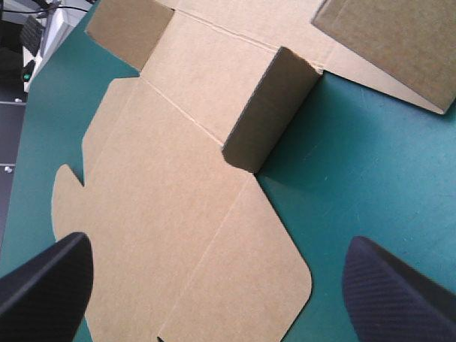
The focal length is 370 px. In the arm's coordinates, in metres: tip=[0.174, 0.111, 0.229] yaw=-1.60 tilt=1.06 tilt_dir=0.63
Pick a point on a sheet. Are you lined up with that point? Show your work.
Sheet: at (171, 149)
Going straight down, the gripper lands at: (402, 290)
Offset right in the image ≈ -0.226 m
Offset up in the image ≈ 0.158 m
Image right, in the arm's axes = (cos(yaw), sin(yaw)) = (cos(-1.60), sin(-1.60)) = (-0.029, -1.000)
Image up, in the arm's axes = (-sin(yaw), cos(yaw)) = (1.000, -0.029)
Move = offset right · image right + offset up · image up = -0.226 · (-0.029, -1.000) + 0.158 · (1.000, -0.029) = (0.165, 0.221) m
Goal = tip + move = (0.174, 0.111) + (0.165, 0.221) = (0.339, 0.332) m
Distance to move = √(0.165² + 0.221²) = 0.276 m
Lined up (within 0.02 m)? 0.276 ≥ 0.02, so no
